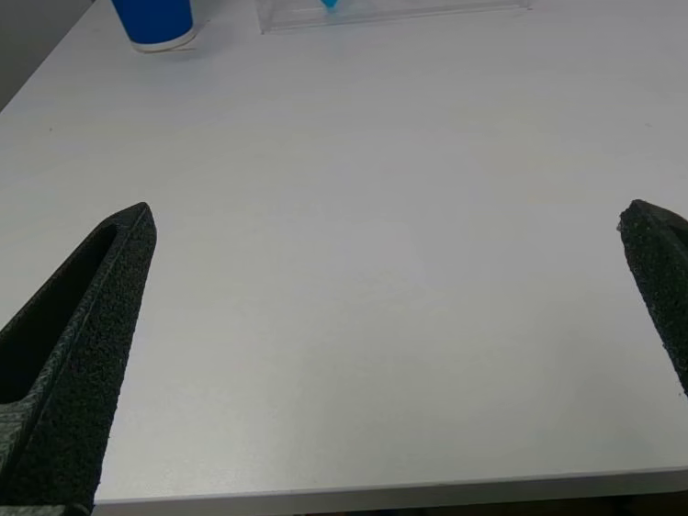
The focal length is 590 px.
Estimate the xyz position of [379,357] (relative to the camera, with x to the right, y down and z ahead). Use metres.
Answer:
(0.016, 0.043, 0.261)

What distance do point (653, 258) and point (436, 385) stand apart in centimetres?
14.9

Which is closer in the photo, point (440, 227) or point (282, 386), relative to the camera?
point (282, 386)

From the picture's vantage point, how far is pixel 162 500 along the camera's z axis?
0.225 metres

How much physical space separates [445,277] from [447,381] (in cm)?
6.0

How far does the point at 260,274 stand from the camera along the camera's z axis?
30.5 cm

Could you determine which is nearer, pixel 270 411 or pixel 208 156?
pixel 270 411

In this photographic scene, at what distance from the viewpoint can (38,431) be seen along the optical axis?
0.242 feet

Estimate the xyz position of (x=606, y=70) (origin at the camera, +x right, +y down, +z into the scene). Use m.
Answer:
(0.193, -0.138, 0.428)

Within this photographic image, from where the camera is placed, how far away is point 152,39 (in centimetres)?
52.0

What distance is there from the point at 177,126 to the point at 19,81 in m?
0.543

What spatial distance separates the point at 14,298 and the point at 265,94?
0.758 feet

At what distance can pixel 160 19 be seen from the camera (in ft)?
1.672

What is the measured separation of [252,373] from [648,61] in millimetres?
372

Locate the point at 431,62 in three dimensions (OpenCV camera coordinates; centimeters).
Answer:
(6.9, -15.4, 46.2)

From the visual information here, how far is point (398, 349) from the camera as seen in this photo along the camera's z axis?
0.263 metres

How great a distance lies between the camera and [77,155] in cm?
40.7

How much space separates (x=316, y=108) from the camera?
425 millimetres

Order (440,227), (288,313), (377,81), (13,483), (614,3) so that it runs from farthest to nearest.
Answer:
(614,3), (377,81), (440,227), (288,313), (13,483)

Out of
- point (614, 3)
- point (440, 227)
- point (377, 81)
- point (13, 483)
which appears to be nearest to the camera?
point (13, 483)

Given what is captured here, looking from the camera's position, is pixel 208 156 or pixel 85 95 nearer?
pixel 208 156

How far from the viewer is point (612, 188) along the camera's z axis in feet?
1.079

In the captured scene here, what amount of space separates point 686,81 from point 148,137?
0.380 metres
